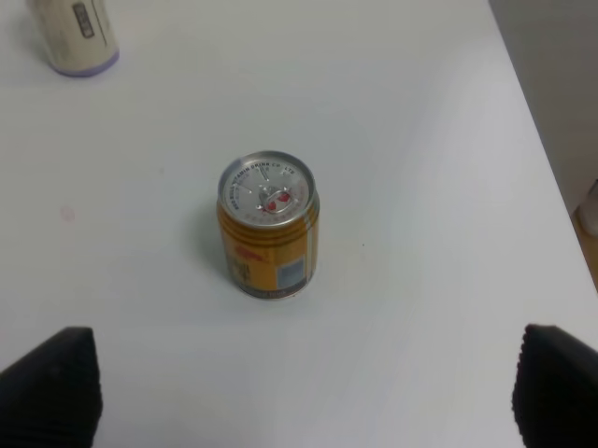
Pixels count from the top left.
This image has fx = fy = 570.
If you measured straight from the point at <107, 208> to the point at <487, 350> with a ruler, what would you get (cm)? 29.6 cm.
Is the point at <142, 22> less than 84 cm out from the lens? Yep.
What is the true 3D distance from the point at <142, 22> to the point at <494, 154> (cm)? 37.7 cm.
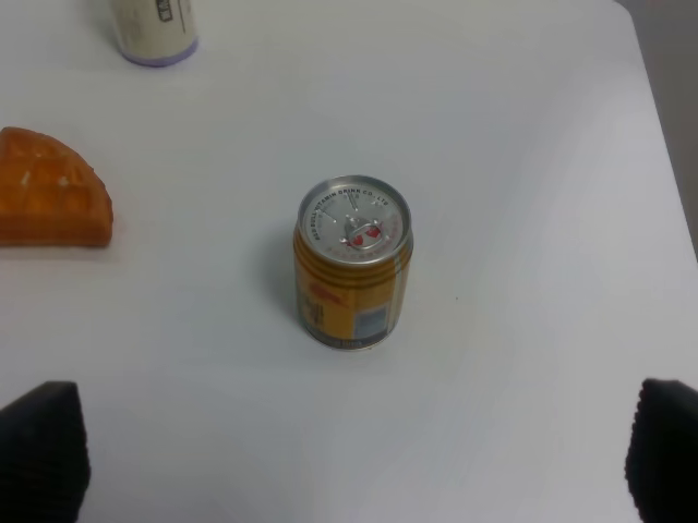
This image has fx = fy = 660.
If you measured straight from the point at <489, 180> to the point at <56, 506> with a ruler, what would you get (cm)? 42.0 cm.
Is the point at <543, 288> less than 94 cm out from the lens? Yep.
What is the true 3D distance from the point at <85, 217> to the point at <178, 181> (cm)? 8.0 cm.
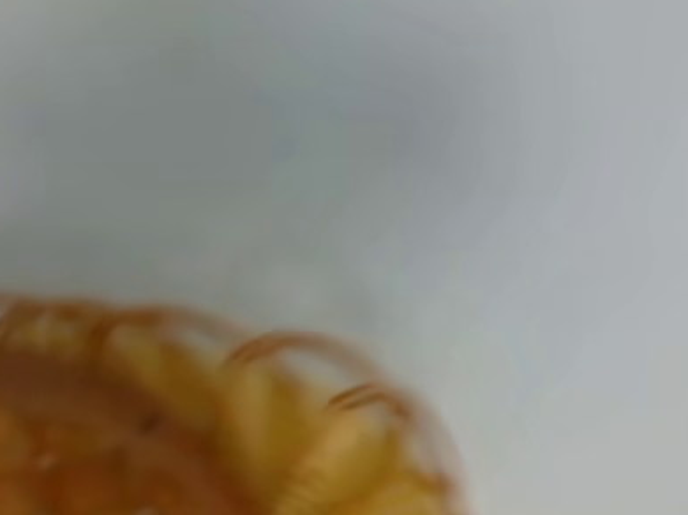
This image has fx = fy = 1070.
If you measured straight from the point at <136, 76> to the point at <380, 90> with a ruler, what would you get (cm)? 6.8 cm.
Is the point at <302, 69> less than 43 cm out from the lens? Yep.
What is the true 3D distance from the point at <293, 120> to the point at <327, 120> (cm)? 0.9 cm.
